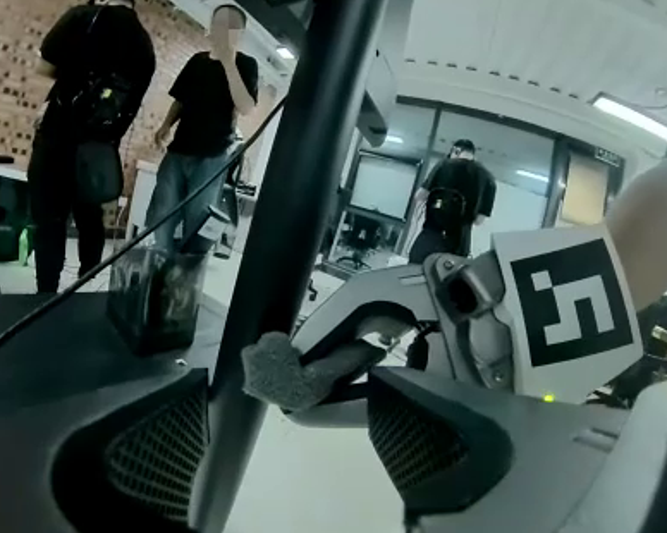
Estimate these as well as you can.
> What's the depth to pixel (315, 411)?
~13.9 centimetres
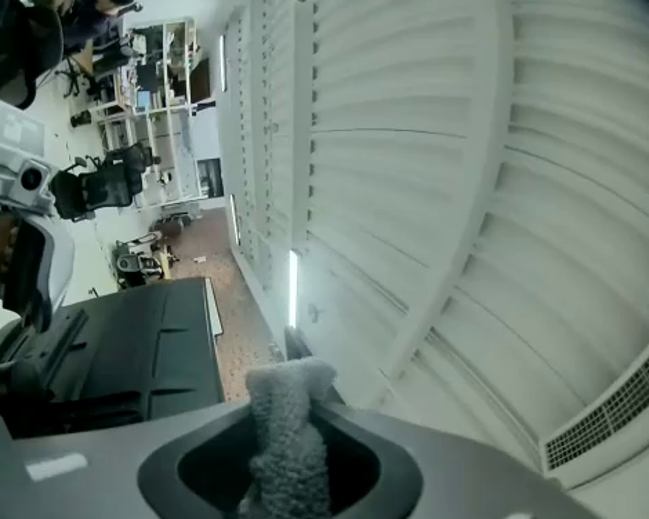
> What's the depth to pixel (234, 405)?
~7.7 centimetres
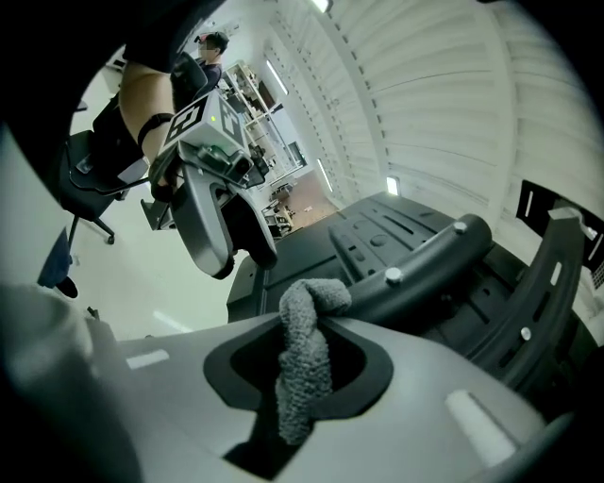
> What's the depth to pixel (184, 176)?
~8.9 centimetres
